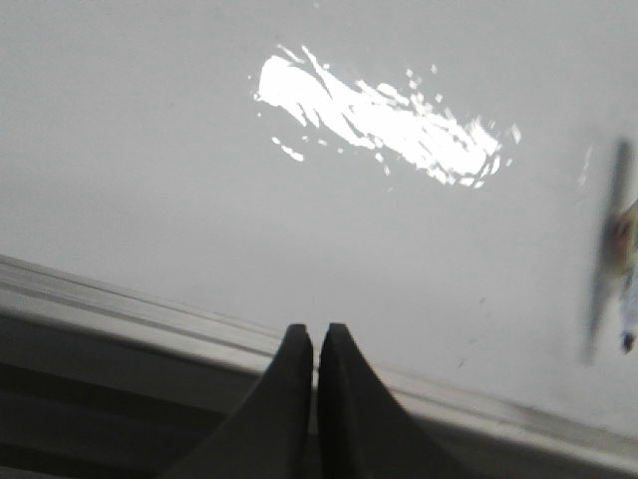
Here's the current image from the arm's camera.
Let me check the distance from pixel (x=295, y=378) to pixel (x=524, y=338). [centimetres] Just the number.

20.8

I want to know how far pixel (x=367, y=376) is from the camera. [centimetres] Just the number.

8.8

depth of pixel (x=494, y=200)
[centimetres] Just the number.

26.2

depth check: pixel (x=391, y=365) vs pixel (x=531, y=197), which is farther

pixel (x=531, y=197)

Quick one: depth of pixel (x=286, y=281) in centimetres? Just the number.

21.6

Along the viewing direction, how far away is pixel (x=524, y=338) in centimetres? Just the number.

25.9

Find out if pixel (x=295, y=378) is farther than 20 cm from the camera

No

